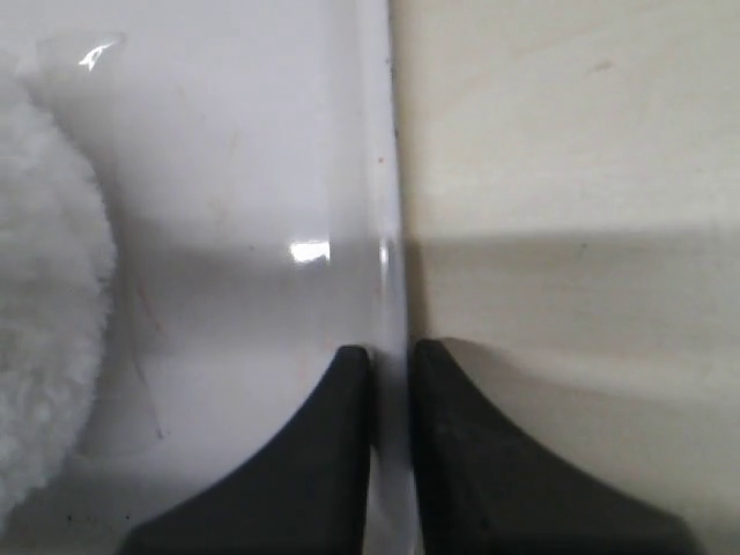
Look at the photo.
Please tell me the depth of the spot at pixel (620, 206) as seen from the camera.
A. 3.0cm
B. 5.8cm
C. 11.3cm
C
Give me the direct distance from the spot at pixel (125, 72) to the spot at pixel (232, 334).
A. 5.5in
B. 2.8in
B
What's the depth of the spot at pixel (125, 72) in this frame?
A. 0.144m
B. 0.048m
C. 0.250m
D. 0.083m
A
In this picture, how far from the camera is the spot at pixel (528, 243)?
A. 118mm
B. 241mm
A
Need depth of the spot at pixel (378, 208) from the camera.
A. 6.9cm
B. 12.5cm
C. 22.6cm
B
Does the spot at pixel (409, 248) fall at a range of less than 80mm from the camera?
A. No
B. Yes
A
